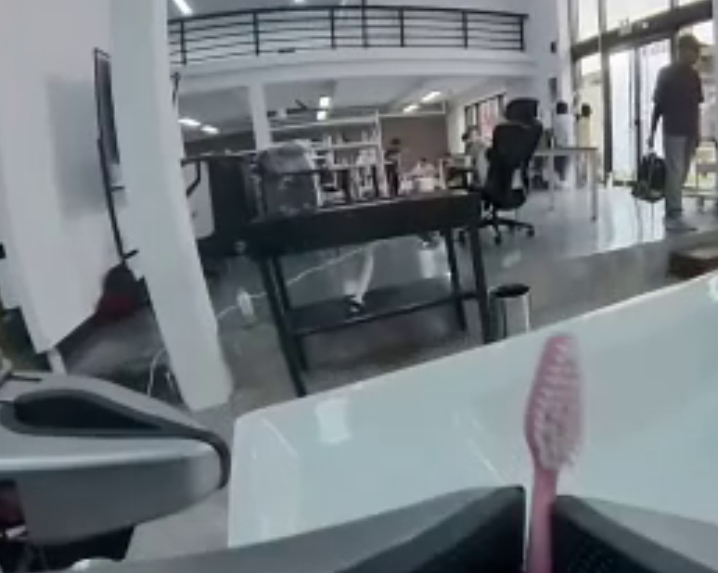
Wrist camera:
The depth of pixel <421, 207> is 5.8 ft.
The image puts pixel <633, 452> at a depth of 1.3 ft.
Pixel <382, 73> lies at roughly 21.2 ft from the camera.
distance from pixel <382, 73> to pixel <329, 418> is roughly 22.8 ft
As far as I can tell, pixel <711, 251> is 7.3 ft from the camera.
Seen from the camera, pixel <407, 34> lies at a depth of 20.4 ft.
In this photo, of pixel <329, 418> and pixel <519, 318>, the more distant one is pixel <519, 318>.
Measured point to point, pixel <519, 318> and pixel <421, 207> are 2.6 ft apart.
